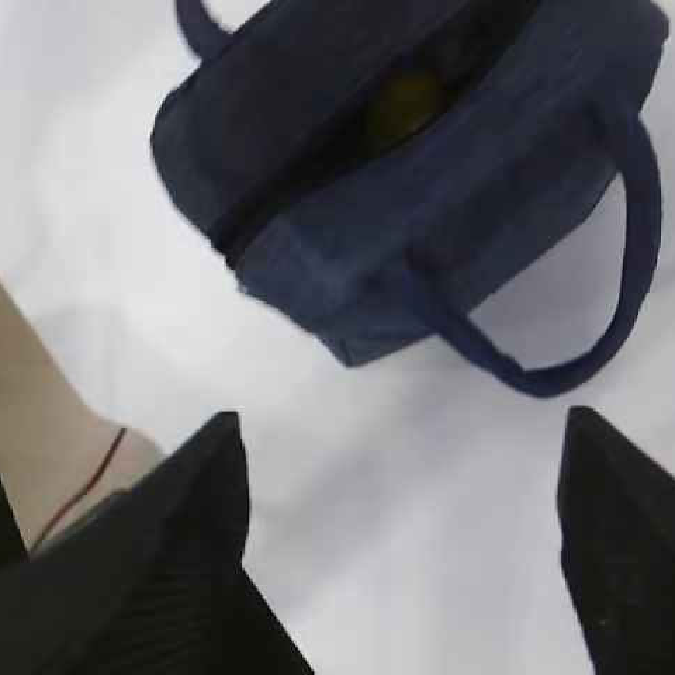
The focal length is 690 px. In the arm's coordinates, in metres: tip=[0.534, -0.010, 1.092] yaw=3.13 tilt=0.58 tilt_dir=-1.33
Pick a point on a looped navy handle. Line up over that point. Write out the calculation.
Looped navy handle: at (625, 134)
Going straight down, the gripper lands at: (469, 416)
Error right in the image ≈ 0.072 m
Error up in the image ≈ 0.116 m
Image right, in the arm's axes = (cos(yaw), sin(yaw)) = (cos(3.13), sin(3.13)) = (-1.000, 0.012)
Image up, in the arm's axes = (-sin(yaw), cos(yaw)) = (-0.012, -1.000)
Move = error right × image right + error up × image up = 0.072 × (-1.000, 0.012) + 0.116 × (-0.012, -1.000) = (-0.073, -0.115) m
Target = tip + move = (0.534, -0.010) + (-0.073, -0.115) = (0.461, -0.125) m
Length of the move = √((-0.073)² + (-0.115)²) = 0.136 m
Already lined up (within 0.02 m)? 0.136 ≥ 0.02, so no
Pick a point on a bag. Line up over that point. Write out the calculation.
Bag: at (353, 224)
Going straight down, the gripper lands at: (469, 416)
Error right in the image ≈ -0.036 m
Error up in the image ≈ 0.079 m
Image right, in the arm's axes = (cos(yaw), sin(yaw)) = (cos(3.13), sin(3.13)) = (-1.000, 0.012)
Image up, in the arm's axes = (-sin(yaw), cos(yaw)) = (-0.012, -1.000)
Move = error right × image right + error up × image up = -0.036 × (-1.000, 0.012) + 0.079 × (-0.012, -1.000) = (0.035, -0.079) m
Target = tip + move = (0.534, -0.010) + (0.035, -0.079) = (0.569, -0.089) m
Length of the move = √(0.035² + (-0.079)²) = 0.086 m
Already lined up (within 0.02 m)? 0.086 ≥ 0.02, so no
